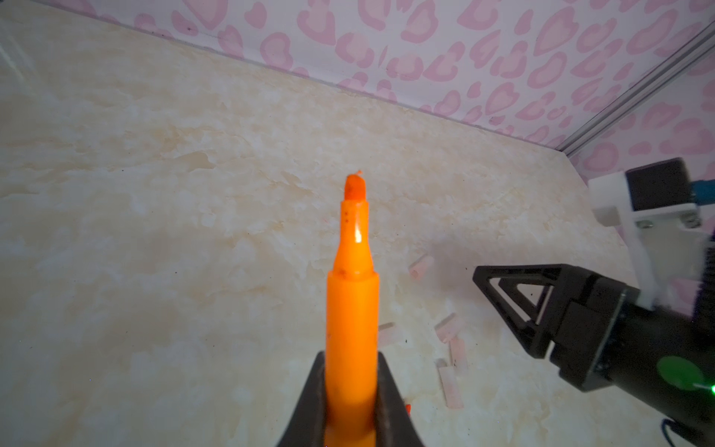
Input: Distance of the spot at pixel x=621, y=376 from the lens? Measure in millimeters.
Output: 153 mm
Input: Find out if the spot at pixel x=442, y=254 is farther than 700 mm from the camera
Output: no
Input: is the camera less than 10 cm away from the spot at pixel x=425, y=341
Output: no
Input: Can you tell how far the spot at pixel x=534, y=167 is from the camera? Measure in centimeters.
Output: 58.5 cm
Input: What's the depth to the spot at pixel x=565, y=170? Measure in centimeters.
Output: 63.0 cm
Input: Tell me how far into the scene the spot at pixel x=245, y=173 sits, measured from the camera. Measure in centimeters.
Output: 31.9 cm
